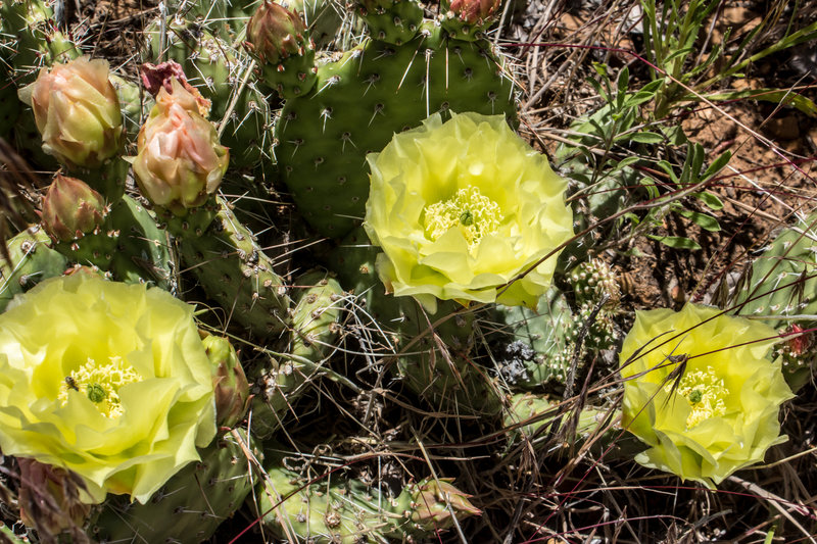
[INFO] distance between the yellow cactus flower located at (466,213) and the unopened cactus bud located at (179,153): 0.103 metres.
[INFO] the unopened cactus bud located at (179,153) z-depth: 0.345 metres.
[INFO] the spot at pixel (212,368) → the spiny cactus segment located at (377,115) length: 0.132 metres.
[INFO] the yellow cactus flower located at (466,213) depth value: 0.379 metres.
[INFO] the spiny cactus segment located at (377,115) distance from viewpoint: 0.422 metres.
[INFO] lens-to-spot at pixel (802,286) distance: 0.446 metres.
